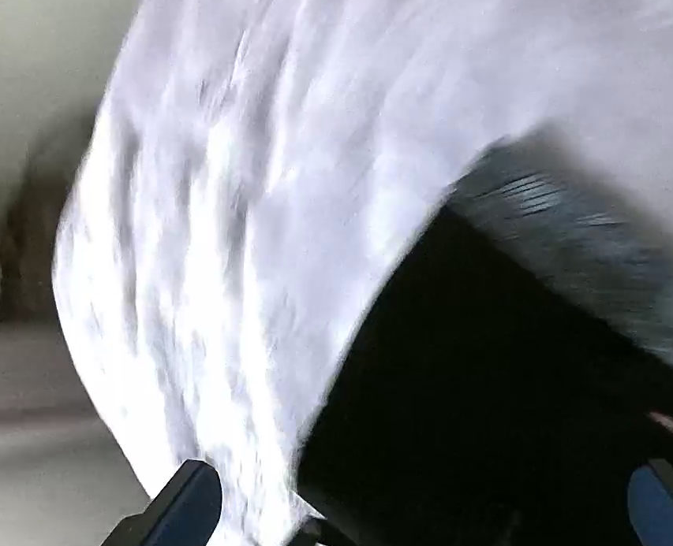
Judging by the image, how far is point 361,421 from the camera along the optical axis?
0.197m

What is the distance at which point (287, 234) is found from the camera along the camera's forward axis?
0.298 m

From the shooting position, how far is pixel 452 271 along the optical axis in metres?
0.207

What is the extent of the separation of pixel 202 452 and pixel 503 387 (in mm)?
244

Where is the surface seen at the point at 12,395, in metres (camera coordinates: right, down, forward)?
(-0.598, 0.194, 0.717)

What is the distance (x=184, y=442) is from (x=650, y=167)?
355 millimetres

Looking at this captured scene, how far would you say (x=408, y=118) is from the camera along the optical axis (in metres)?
0.248

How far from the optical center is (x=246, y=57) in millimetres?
336

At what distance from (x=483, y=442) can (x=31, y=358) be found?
0.923 metres

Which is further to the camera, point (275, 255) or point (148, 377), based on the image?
point (148, 377)

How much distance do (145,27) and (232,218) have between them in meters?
0.247

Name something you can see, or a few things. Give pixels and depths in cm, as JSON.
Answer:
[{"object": "blanket", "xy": [514, 26], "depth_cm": 21.4}]

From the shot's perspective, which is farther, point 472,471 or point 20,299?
point 20,299

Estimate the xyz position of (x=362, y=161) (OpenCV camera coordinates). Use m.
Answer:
(0.013, -0.062, 0.265)

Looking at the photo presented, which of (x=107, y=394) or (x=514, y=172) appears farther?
(x=107, y=394)

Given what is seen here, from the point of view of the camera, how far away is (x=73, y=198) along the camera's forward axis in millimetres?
521

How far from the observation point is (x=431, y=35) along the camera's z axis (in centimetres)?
24.2

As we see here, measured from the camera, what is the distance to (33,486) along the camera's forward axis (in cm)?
85.1
